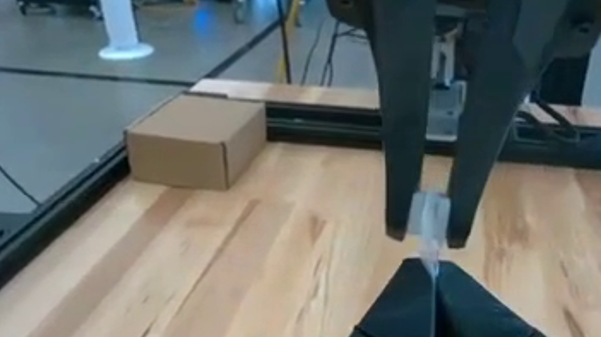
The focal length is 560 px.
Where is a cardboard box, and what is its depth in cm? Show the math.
Location: (194, 142)
Opposite edges: (125, 137), (262, 146)
Apparent size = √((262 - 125)² + (146 - 137)²) = 137 px
Real size ≈ 13.4 cm
Depth = focal length × real size / apparent size = 560 × 13.4 / 137 = 54.8 cm
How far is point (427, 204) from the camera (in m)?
0.109
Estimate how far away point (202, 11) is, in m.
4.121
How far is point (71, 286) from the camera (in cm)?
41.5
